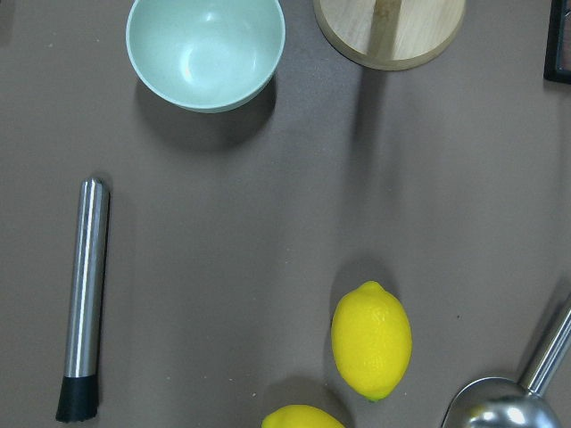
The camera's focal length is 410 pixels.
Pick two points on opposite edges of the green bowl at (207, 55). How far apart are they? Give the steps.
Real size ≈ 12.6 cm
Opposite edges: (128, 56), (280, 56)
Size in the image = 280 - 128 = 152 px
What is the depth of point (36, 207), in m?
0.384
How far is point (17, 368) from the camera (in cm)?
36.6
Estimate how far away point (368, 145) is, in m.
0.392
